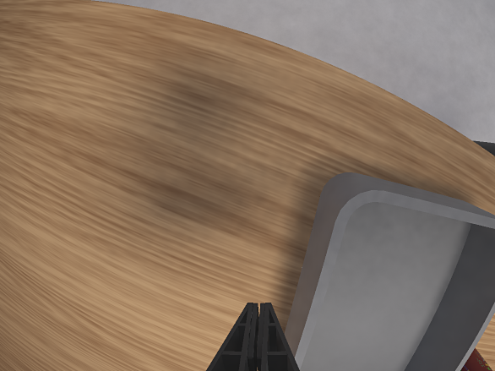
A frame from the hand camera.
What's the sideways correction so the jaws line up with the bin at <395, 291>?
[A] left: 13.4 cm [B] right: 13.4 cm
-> B
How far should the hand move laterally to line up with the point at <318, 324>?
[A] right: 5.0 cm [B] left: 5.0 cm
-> A
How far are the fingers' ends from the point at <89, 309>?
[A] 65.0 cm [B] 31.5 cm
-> B
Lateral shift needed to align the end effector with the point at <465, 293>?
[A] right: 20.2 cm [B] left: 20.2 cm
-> A
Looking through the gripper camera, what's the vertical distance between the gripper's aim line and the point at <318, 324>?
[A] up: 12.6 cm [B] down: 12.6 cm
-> B
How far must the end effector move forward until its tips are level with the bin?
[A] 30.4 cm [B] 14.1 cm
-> B
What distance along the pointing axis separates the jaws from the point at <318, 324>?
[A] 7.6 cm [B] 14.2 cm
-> B
